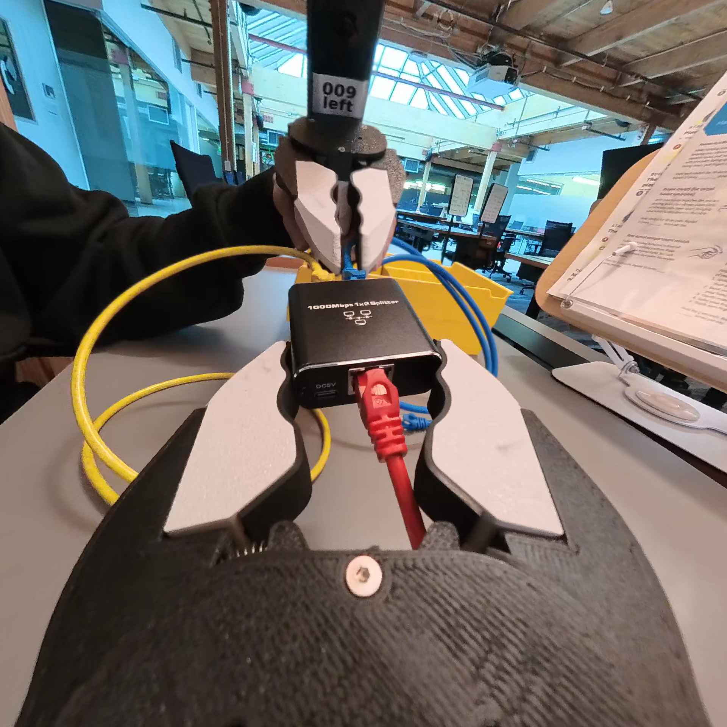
between pixel (x=158, y=247) and pixel (x=117, y=154) which is further from camera
Answer: pixel (x=117, y=154)
Identify whichever of pixel (x=188, y=462) and pixel (x=31, y=56) lies farther from the camera.
Answer: pixel (x=31, y=56)
What's the camera's distance to pixel (x=223, y=37)? Give it in meters. Digits only.
Answer: 3.77
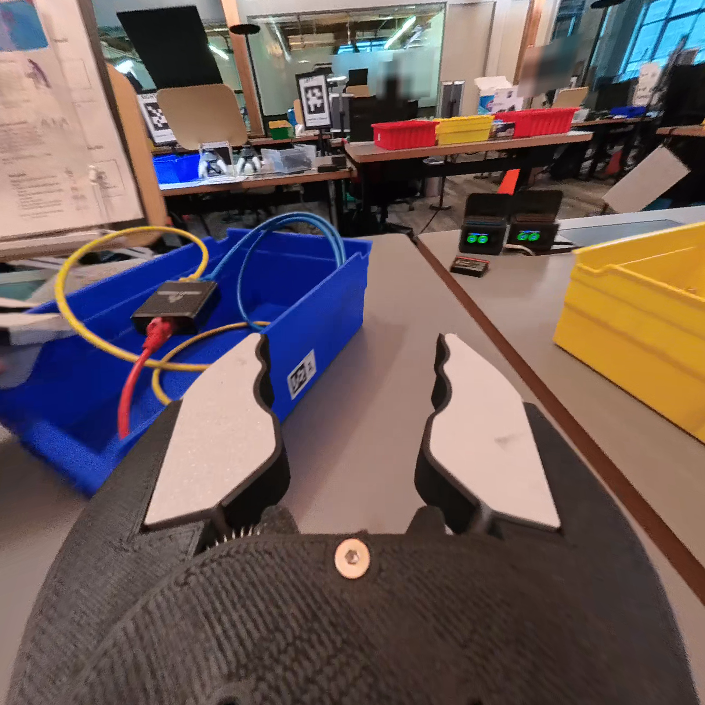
between pixel (x=117, y=53) and pixel (x=61, y=106) which is further from camera
Answer: pixel (x=117, y=53)
Identify whichever of pixel (x=53, y=241) and pixel (x=214, y=132) lies farther from the camera.
Answer: pixel (x=214, y=132)
What's the camera's distance to pixel (x=207, y=183)? Give it in meters. Digits only.
Answer: 1.49
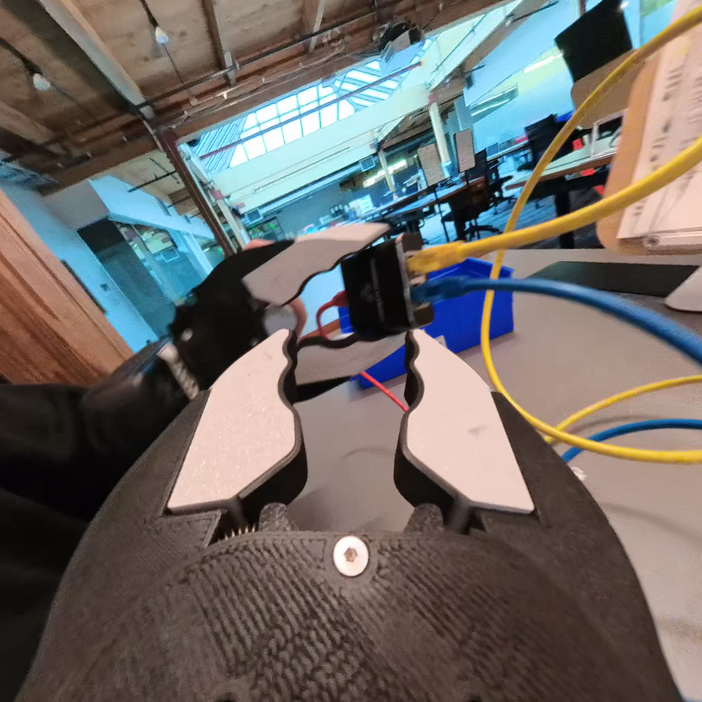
between pixel (x=30, y=623) and pixel (x=77, y=186) which is further from camera
Answer: pixel (x=77, y=186)
Identify whichever of pixel (x=353, y=516) and pixel (x=335, y=258) lies farther from the camera.
Answer: pixel (x=353, y=516)
What's the camera's distance to pixel (x=66, y=161)? Give it in meters. Digits only.
Answer: 3.97
